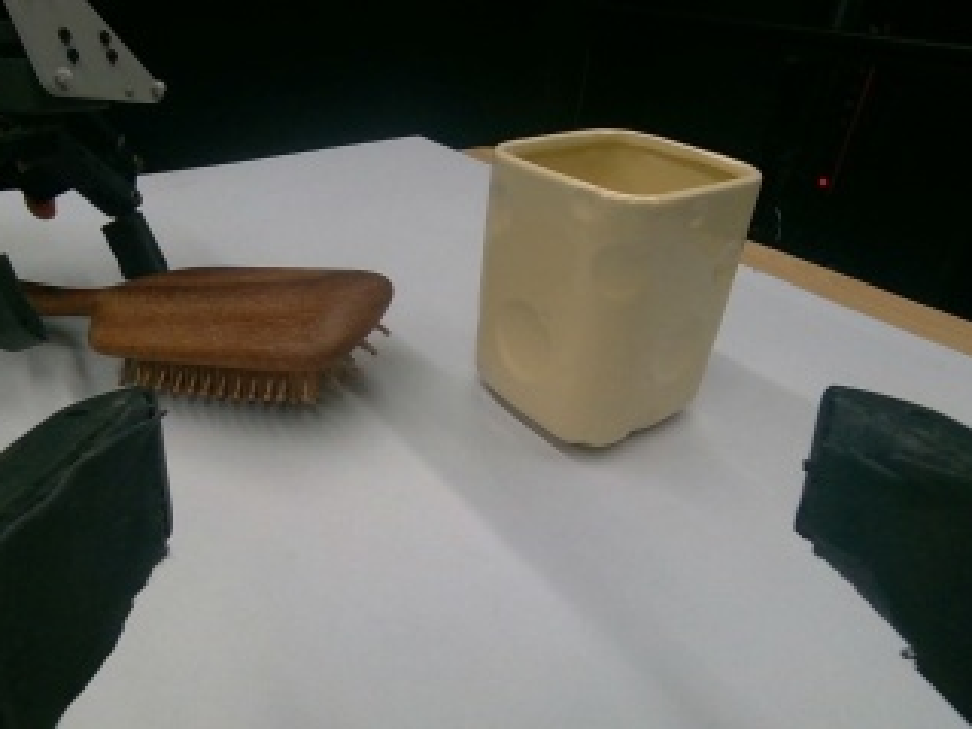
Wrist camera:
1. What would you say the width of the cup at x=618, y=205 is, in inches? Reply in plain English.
The real width of the cup at x=618, y=205 is roughly 3.9 in.
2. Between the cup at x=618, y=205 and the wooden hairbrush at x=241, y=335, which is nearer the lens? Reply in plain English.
Of the wooden hairbrush at x=241, y=335 and the cup at x=618, y=205, the lower depth value goes to the cup.
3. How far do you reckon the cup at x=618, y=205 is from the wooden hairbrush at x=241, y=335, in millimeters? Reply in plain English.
The 3D distance between the cup at x=618, y=205 and the wooden hairbrush at x=241, y=335 comes to 147 mm.
